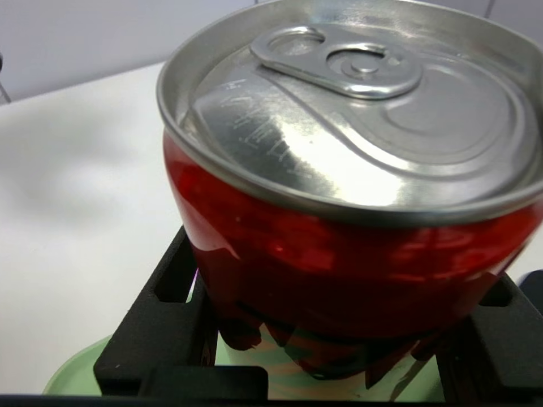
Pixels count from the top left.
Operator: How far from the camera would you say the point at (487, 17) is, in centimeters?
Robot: ~32 cm
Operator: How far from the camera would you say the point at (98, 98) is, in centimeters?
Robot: ~52 cm
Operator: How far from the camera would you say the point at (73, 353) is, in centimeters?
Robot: ~26 cm
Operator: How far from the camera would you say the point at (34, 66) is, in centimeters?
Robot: ~51 cm
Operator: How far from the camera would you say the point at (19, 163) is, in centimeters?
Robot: ~42 cm
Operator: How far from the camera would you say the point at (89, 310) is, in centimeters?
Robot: ~29 cm
